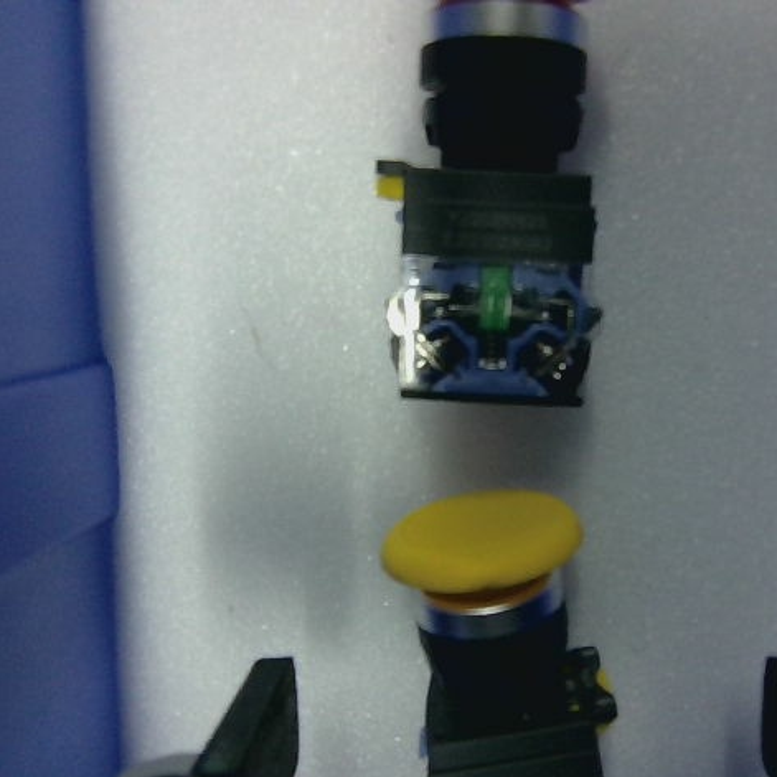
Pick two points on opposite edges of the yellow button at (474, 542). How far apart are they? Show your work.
Physical size ~ 4.1 cm
Edges: (383, 556), (579, 527)
Apparent size = sqrt((579 - 383)**2 + (556 - 527)**2) = 198 px
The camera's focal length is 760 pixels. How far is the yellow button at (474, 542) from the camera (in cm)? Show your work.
Distance from the camera = focal length * physical size / apparent size = 760 * 4.1 / 198 = 15.7 cm
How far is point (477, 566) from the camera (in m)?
0.139
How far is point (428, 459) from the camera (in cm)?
16.5
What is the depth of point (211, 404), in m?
0.163
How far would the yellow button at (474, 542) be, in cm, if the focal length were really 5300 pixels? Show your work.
Distance from the camera = focal length * physical size / apparent size = 5300 * 4.1 / 198 = 109.7 cm
